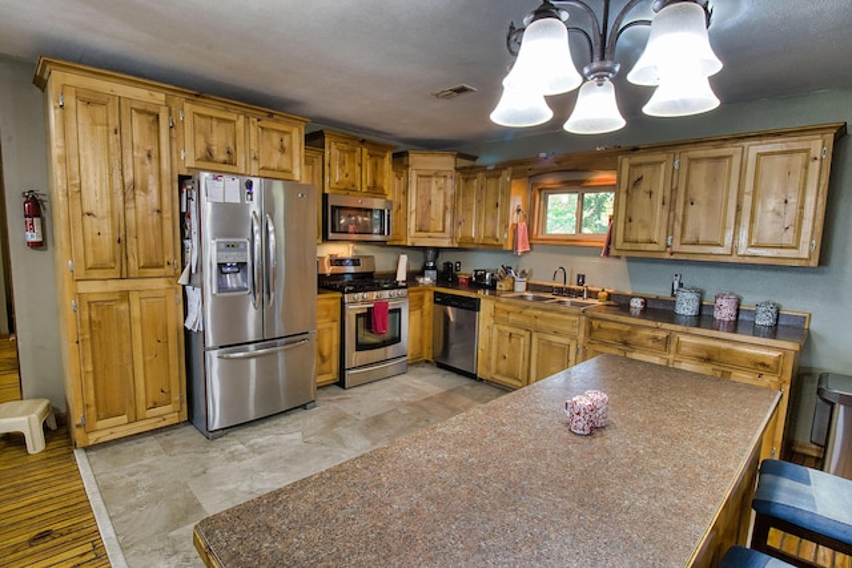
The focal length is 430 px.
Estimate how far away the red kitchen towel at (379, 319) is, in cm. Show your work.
Endpoints: (380, 300), (379, 335)
Physical size ≈ 33.1 cm
Size in the image = √((380 - 379)² + (335 - 300)²) = 35 px
Distance from the camera = focal length × physical size / size in the image = 430 × 33.1 / 35 = 406.7 cm
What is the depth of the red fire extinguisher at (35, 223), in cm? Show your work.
Endpoints: (32, 190), (35, 249)
Physical size ≈ 39.9 cm
Size in the image = √((35 - 32)² + (249 - 190)²) = 59 px
Distance from the camera = focal length × physical size / size in the image = 430 × 39.9 / 59 = 290.8 cm
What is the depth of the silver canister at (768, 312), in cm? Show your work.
Endpoints: (767, 300), (767, 327)
Physical size ≈ 19.4 cm
Size in the image = 327 - 300 = 27 px
Distance from the camera = focal length × physical size / size in the image = 430 × 19.4 / 27 = 309.0 cm
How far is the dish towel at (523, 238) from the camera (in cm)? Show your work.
Endpoints: (522, 221), (522, 254)
Physical size ≈ 34.5 cm
Size in the image = 254 - 221 = 33 px
Distance from the camera = focal length × physical size / size in the image = 430 × 34.5 / 33 = 449.5 cm
